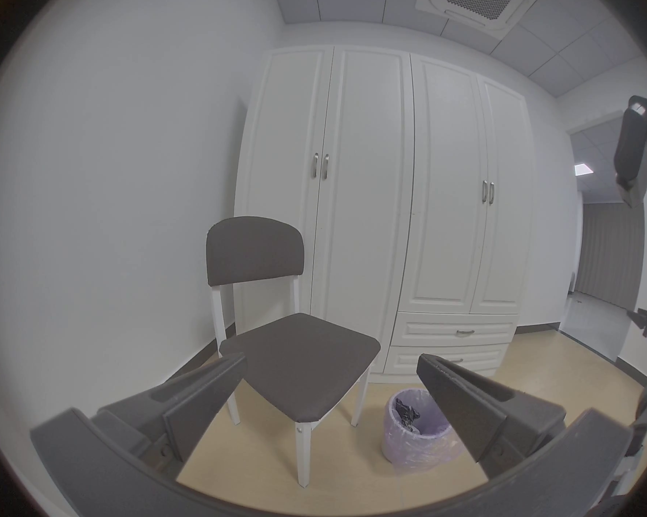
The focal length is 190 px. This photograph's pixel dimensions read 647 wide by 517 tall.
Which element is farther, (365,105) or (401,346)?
(401,346)

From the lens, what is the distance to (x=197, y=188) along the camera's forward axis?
0.804 metres

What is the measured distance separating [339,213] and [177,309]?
2.847 feet

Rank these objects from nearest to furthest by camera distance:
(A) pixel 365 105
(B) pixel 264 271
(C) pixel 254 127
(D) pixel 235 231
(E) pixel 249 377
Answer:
1. (E) pixel 249 377
2. (D) pixel 235 231
3. (B) pixel 264 271
4. (A) pixel 365 105
5. (C) pixel 254 127

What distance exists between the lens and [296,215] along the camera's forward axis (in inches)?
31.56

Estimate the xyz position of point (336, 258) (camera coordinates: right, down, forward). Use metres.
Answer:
(0.058, 0.001, 0.809)

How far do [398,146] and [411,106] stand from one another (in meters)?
0.236

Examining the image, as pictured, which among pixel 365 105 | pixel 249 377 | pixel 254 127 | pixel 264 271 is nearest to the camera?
pixel 249 377

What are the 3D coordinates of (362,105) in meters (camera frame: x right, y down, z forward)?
(0.168, -0.695, 0.704)

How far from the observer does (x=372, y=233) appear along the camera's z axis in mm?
779

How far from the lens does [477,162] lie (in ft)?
2.212

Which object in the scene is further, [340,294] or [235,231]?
[340,294]

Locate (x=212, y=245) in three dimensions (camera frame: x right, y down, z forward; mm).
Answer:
(-301, -38, 471)

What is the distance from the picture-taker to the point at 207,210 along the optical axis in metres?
0.901

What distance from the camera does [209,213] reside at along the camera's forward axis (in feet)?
3.031

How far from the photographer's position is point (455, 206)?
28.36 inches

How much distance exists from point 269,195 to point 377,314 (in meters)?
0.726

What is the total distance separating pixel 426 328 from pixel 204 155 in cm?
140.0

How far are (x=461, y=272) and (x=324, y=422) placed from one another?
2.986ft

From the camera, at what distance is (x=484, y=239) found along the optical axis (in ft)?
2.366

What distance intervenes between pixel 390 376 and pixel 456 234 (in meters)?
0.795

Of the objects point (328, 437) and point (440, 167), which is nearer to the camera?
point (328, 437)

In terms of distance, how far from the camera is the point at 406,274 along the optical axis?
78.6 centimetres
